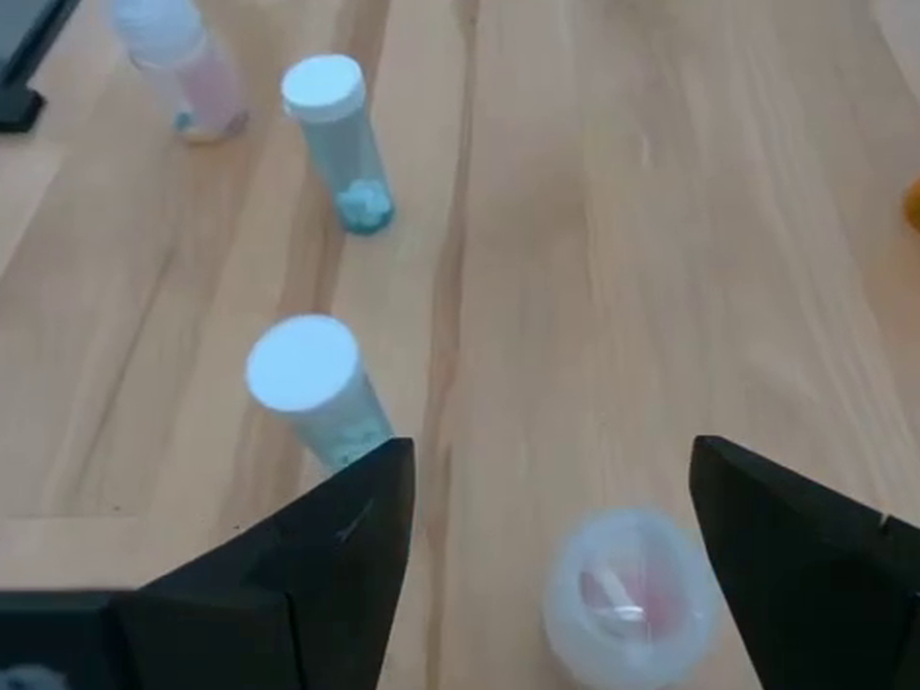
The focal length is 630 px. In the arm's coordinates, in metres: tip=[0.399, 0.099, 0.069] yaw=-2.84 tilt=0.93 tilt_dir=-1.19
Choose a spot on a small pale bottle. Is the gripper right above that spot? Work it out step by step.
Small pale bottle: pixel (179, 57)
Where the gripper would land: (557, 567)
Gap right in the picture ≈ -0.140 m
Gap up in the picture ≈ 0.190 m
Picture right, in the arm's axes = (cos(yaw), sin(yaw)) = (cos(-2.84), sin(-2.84)) = (-0.955, -0.297)
Picture up, in the arm's axes = (-sin(yaw), cos(yaw)) = (0.297, -0.955)
Move = gap right · picture right + gap up · picture up = -0.140 · (-0.955, -0.297) + 0.190 · (0.297, -0.955) = (0.190, -0.140) m
Target = tip + move = (0.399, 0.099) + (0.190, -0.140) = (0.589, -0.041) m
Length of the move = √(0.190² + (-0.140)²) = 0.236 m
Lined up (within 0.02 m)? 0.236 ≥ 0.02, so no
